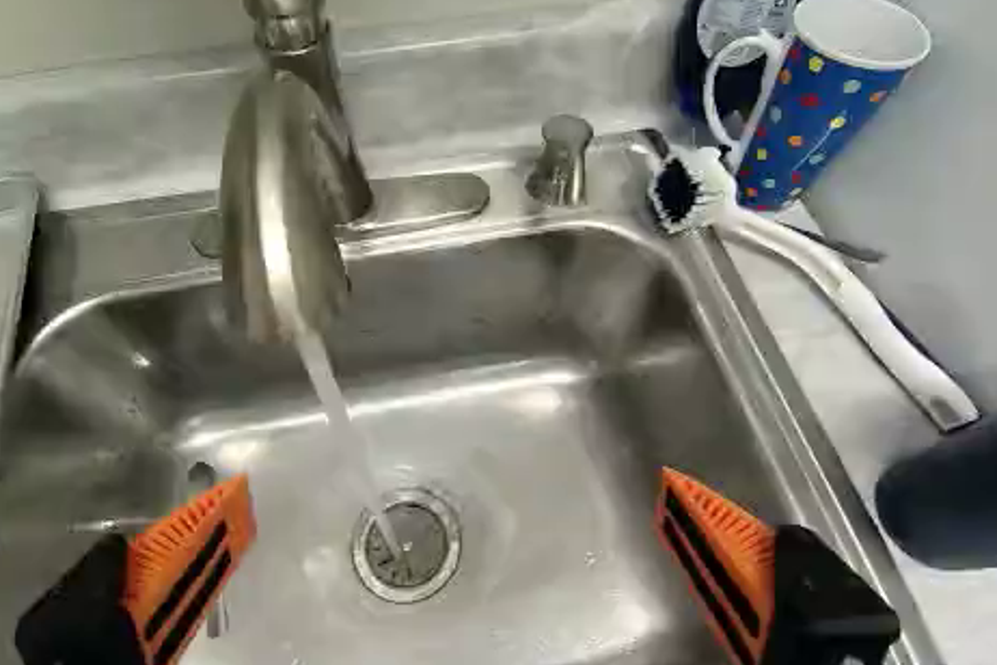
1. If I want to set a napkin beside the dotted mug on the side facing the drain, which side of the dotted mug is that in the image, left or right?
left
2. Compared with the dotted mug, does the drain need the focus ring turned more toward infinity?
yes
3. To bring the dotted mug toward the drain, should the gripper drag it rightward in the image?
no
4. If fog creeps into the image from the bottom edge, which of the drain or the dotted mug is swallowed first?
the drain
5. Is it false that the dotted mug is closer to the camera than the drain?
no
